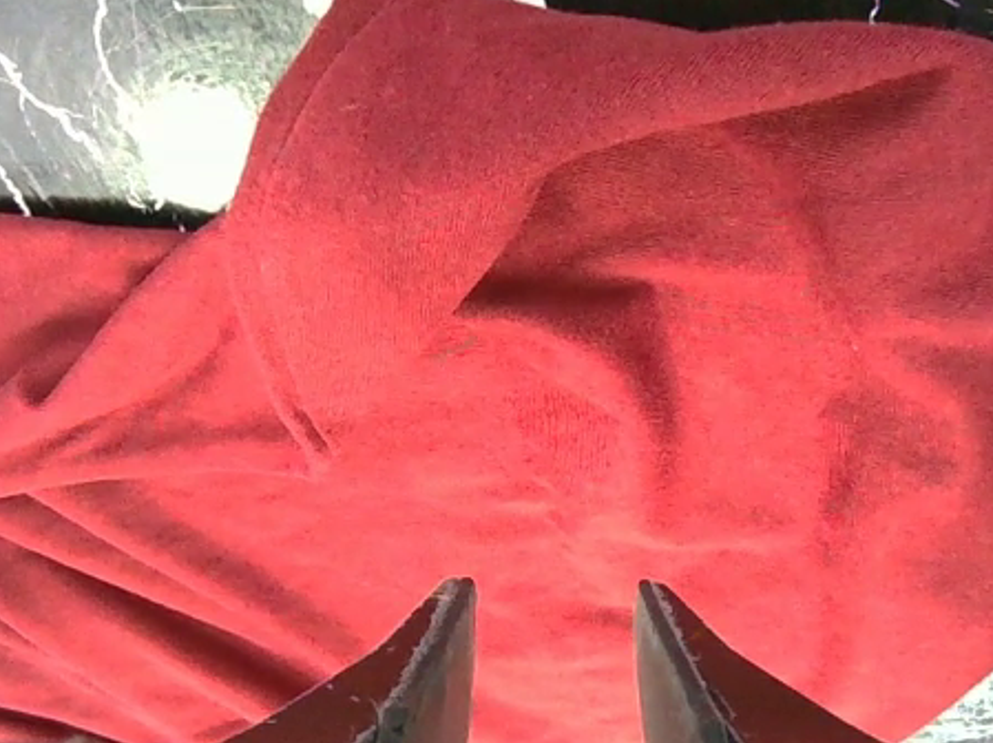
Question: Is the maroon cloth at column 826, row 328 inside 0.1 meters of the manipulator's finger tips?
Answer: yes

